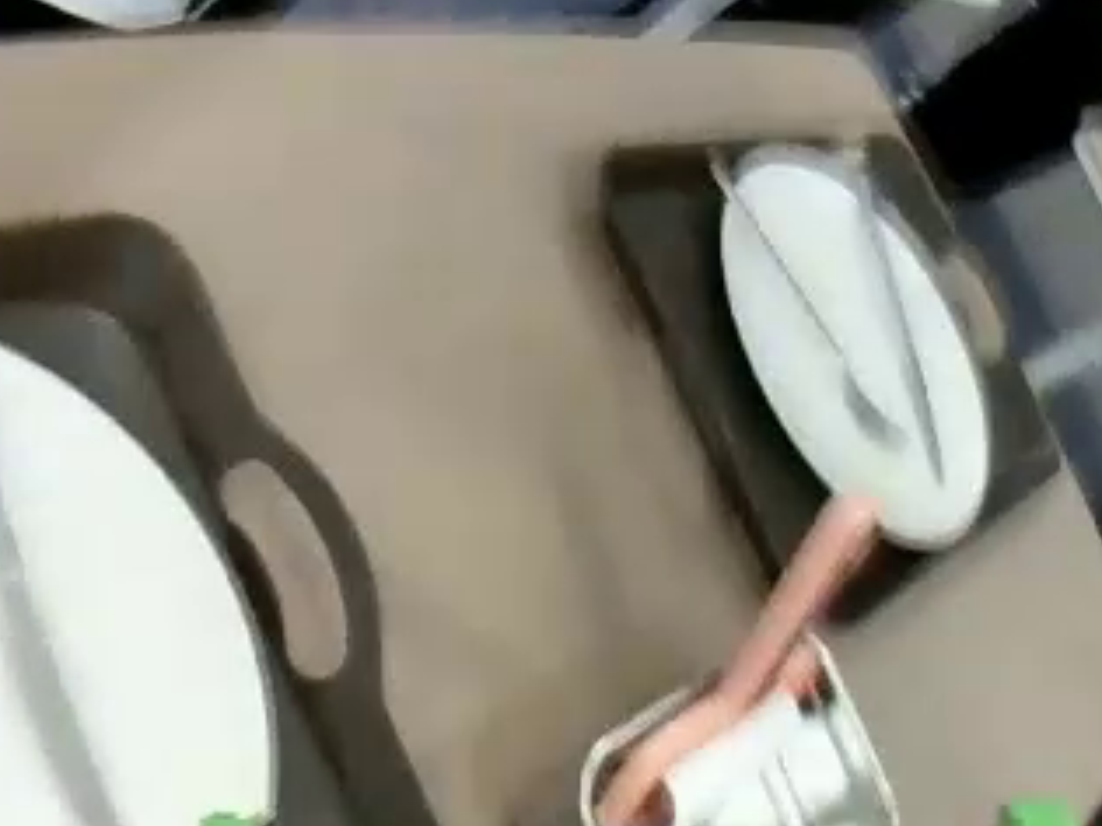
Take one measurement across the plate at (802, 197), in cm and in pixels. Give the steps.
Real size ≈ 27.0 cm
Opposite edges: (759, 153), (953, 541)
Apparent size = √((953 - 759)² + (541 - 153)²) = 434 px
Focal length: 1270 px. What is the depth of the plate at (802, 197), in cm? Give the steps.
Depth = focal length · real size / apparent size = 1270 · 27.0 / 434 = 79.0 cm
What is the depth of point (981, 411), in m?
0.868
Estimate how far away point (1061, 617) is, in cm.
89.6
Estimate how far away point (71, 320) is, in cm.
43.7
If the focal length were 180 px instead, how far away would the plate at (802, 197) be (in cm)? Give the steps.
Depth = focal length · real size / apparent size = 180 · 27.0 / 434 = 11.2 cm
